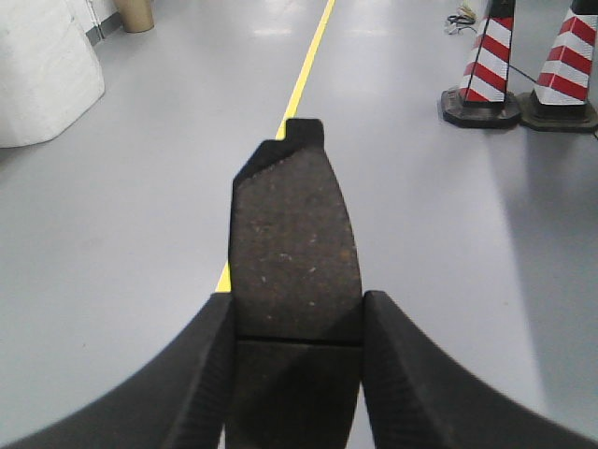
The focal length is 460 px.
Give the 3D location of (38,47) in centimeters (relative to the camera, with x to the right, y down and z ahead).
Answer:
(-125.9, -78.9, 224.9)

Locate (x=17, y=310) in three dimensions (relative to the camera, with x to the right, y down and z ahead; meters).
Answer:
(-0.942, 0.337, 1.554)

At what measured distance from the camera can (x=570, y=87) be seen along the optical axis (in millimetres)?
2142

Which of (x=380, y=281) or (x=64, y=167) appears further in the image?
(x=64, y=167)

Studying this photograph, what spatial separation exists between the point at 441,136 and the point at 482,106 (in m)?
0.264

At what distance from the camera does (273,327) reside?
0.400 feet

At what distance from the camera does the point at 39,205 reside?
1.999m

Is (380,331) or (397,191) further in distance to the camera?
(397,191)

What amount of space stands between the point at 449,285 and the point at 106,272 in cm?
119.2

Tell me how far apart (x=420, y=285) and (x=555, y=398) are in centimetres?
48.1

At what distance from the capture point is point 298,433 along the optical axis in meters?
0.134

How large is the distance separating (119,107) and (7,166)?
67.5 centimetres

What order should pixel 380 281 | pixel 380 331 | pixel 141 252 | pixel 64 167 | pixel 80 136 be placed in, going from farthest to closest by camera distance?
1. pixel 80 136
2. pixel 64 167
3. pixel 141 252
4. pixel 380 281
5. pixel 380 331

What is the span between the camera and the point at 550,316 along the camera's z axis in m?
1.414

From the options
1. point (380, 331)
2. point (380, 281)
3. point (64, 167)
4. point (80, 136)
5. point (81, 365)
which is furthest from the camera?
point (80, 136)

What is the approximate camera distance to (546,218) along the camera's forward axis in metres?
1.743

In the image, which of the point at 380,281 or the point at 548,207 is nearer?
the point at 380,281

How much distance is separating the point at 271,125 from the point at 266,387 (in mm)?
2303

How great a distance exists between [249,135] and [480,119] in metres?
1.129

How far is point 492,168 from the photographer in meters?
1.998

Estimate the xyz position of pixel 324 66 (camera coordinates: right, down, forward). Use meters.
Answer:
(0.165, -0.901, 2.908)

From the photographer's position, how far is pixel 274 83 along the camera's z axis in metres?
2.756

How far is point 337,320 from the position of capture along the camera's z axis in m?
0.123
